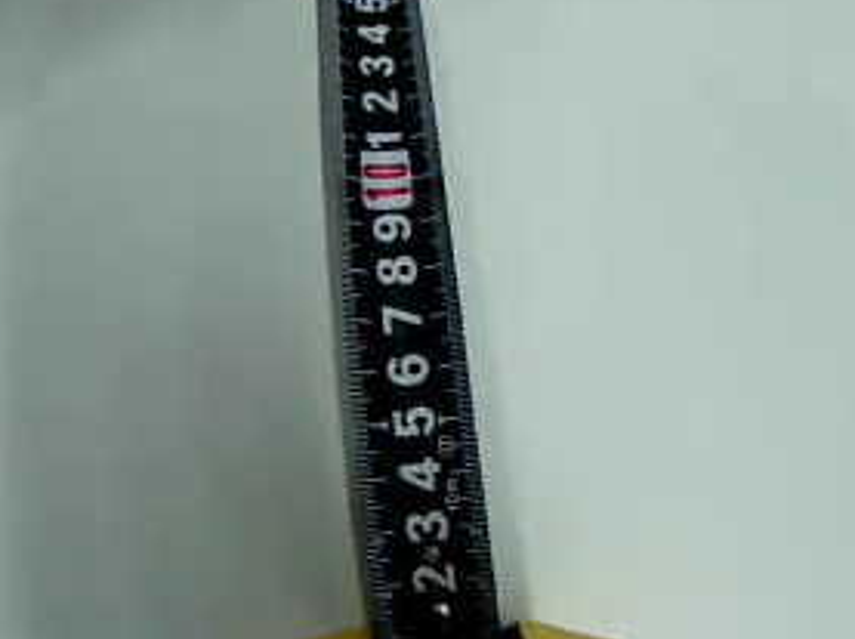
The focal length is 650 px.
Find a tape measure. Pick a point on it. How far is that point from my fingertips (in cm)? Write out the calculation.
Where the fingertips would meet: at (473, 620), depth ≈ 12.5 cm
Tape measure: at (412, 415), depth ≈ 11.9 cm
Ahead = object depth - fingertip depth = 11.9 - 12.5 = -0.6 cm
Right of the fingertips ≈ -1.2 cm
Down from the fingertips ≈ -4.5 cm
Straight-line distance = √(ahead² + right² + down²) = √((-0.6)² + (-1.2)² + (-4.5)²) = 4.7 cm
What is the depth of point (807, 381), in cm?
13.5
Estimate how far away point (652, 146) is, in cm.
14.7
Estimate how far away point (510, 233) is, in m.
0.143
